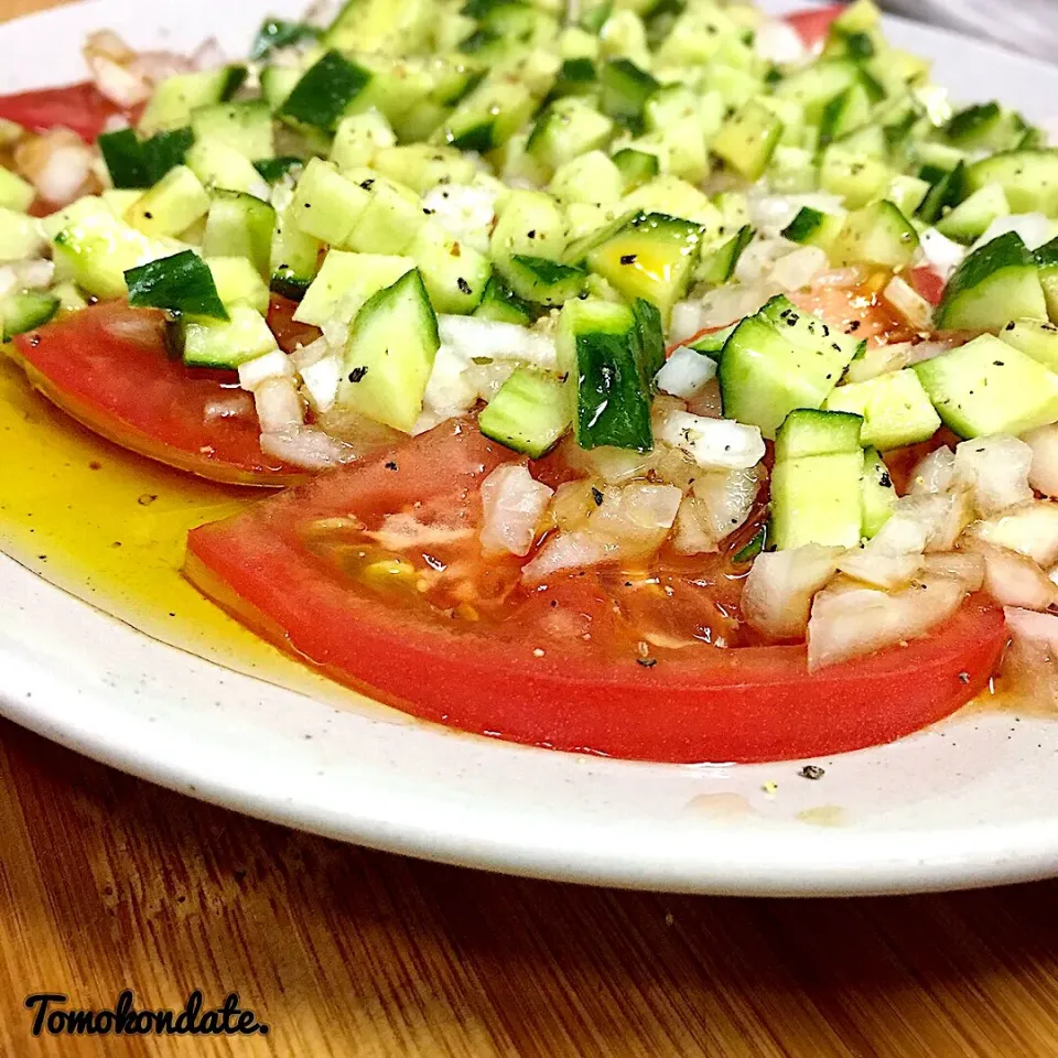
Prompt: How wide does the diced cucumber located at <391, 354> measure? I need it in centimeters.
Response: I'd estimate 0.8 centimeters.

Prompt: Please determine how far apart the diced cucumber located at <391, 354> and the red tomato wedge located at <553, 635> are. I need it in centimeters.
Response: Looks like 3.5 centimeters.

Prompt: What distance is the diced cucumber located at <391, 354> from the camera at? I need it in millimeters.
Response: Depth: 161 millimeters.

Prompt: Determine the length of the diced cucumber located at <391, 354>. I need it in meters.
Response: Maybe 0.014 meters.

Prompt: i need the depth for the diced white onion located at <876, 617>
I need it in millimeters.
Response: Around 139 millimeters.

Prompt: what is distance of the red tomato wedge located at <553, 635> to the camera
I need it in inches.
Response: Depth: 5.5 inches.

